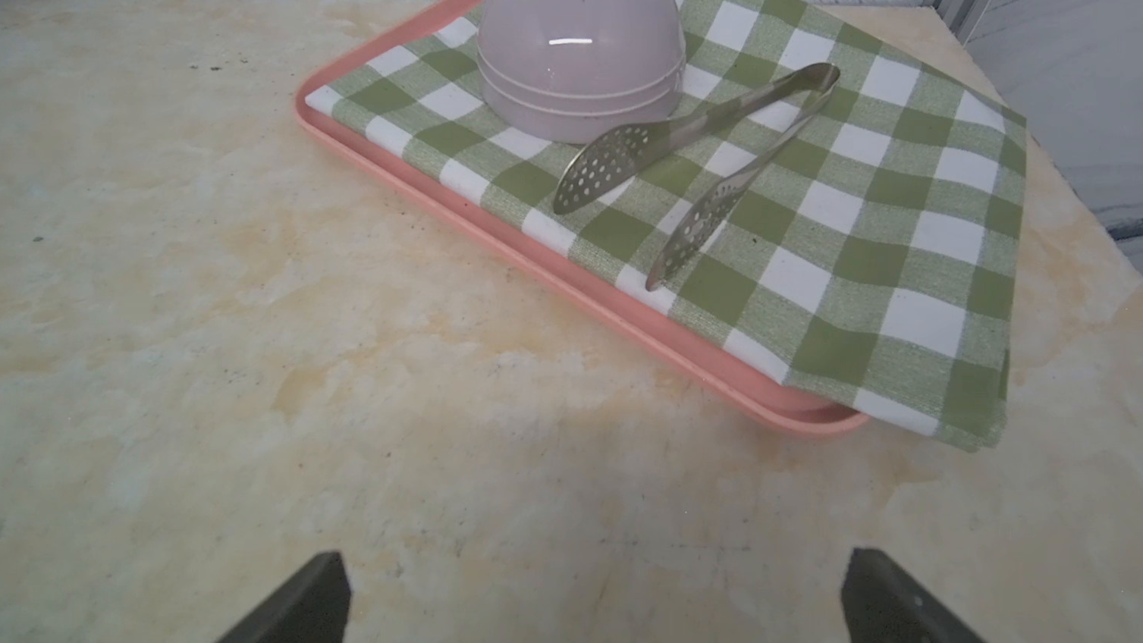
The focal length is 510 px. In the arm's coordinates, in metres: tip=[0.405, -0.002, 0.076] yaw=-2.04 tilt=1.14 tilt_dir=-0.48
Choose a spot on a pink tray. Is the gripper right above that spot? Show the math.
Pink tray: pixel (789, 409)
Where the gripper would land: (598, 606)
Error right in the picture ≈ 0.063 m
Error up in the picture ≈ 0.051 m
Picture right, in the arm's axes = (cos(yaw), sin(yaw)) = (cos(-2.04), sin(-2.04)) = (-0.452, -0.892)
Picture up, in the arm's axes = (-sin(yaw), cos(yaw)) = (0.892, -0.452)
Move = error right * picture right + error up * picture up = 0.063 * (-0.452, -0.892) + 0.051 * (0.892, -0.452) = (0.017, -0.079) m
Target = tip + move = (0.405, -0.002) + (0.017, -0.079) = (0.422, -0.081) m
Distance to move = sqrt(0.017^2 + (-0.079)^2) = 0.081 m
Lined up (within 0.02 m)? 0.081 >= 0.02, so no
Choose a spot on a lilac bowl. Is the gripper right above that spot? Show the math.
Lilac bowl: pixel (582, 46)
Where the gripper would land: (598, 606)
Error right in the picture ≈ -0.011 m
Error up in the picture ≈ 0.174 m
Picture right, in the arm's axes = (cos(yaw), sin(yaw)) = (cos(-2.04), sin(-2.04)) = (-0.452, -0.892)
Picture up, in the arm's axes = (-sin(yaw), cos(yaw)) = (0.892, -0.452)
Move = error right * picture right + error up * picture up = -0.011 * (-0.452, -0.892) + 0.174 * (0.892, -0.452) = (0.160, -0.069) m
Target = tip + move = (0.405, -0.002) + (0.160, -0.069) = (0.565, -0.071) m
Distance to move = sqrt(0.160^2 + (-0.069)^2) = 0.174 m
Lined up (within 0.02 m)? 0.174 >= 0.02, so no
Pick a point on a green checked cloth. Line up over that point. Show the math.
Green checked cloth: pixel (850, 283)
Where the gripper would land: (598, 606)
Error right in the picture ≈ 0.094 m
Error up in the picture ≈ 0.097 m
Picture right, in the arm's axes = (cos(yaw), sin(yaw)) = (cos(-2.04), sin(-2.04)) = (-0.452, -0.892)
Picture up, in the arm's axes = (-sin(yaw), cos(yaw)) = (0.892, -0.452)
Move = error right * picture right + error up * picture up = 0.094 * (-0.452, -0.892) + 0.097 * (0.892, -0.452) = (0.044, -0.128) m
Target = tip + move = (0.405, -0.002) + (0.044, -0.128) = (0.449, -0.130) m
Distance to move = sqrt(0.044^2 + (-0.128)^2) = 0.135 m
Lined up before moving (within 0.02 m)? 0.135 >= 0.02, so no
